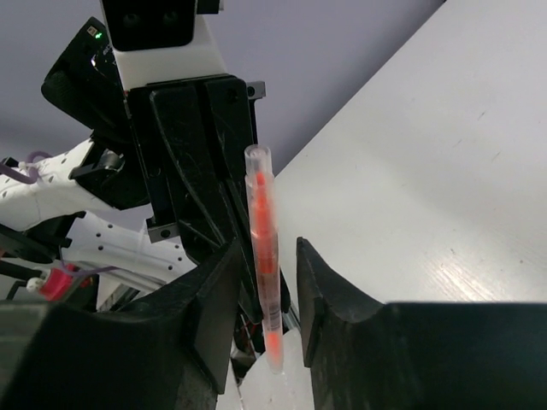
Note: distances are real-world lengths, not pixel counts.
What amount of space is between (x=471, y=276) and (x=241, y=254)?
0.366 meters

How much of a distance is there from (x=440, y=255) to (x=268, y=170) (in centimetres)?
41.9

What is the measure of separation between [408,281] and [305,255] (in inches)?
15.40

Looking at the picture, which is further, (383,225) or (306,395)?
(383,225)

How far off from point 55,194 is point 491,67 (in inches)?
26.02

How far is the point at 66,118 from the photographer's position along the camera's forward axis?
2.067ft

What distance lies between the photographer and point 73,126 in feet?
2.100

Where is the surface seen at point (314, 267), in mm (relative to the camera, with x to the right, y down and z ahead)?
(11, 20, 105)

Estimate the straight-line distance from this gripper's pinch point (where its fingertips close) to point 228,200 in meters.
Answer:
0.037

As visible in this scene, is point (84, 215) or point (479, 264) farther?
point (84, 215)

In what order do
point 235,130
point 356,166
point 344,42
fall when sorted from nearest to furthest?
point 235,130 → point 356,166 → point 344,42

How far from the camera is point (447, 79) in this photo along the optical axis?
23.87 inches

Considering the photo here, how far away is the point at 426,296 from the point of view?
43.5 cm

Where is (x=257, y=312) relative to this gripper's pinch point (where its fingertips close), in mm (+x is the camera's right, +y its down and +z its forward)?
(-5, 33, 9)

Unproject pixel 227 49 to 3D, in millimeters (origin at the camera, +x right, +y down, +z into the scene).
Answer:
(-107, -309, 672)

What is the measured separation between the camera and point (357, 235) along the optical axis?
0.559m

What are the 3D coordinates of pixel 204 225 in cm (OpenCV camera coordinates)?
(-4.4, 1.3, 19.3)

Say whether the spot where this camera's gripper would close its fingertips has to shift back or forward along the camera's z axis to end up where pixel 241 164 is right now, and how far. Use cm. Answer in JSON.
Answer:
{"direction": "forward", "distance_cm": 3.0}

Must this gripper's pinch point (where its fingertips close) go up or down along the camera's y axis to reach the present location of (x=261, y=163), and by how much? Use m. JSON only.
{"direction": "up", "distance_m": 0.031}

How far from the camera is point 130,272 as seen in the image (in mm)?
523

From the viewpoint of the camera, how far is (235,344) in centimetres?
61.4

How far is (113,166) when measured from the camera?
0.286m

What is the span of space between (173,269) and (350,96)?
0.577 meters

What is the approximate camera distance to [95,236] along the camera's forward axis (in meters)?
0.470

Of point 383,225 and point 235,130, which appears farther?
point 383,225

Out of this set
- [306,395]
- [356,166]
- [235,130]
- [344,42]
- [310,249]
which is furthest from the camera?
[344,42]

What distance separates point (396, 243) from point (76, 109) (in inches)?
17.20
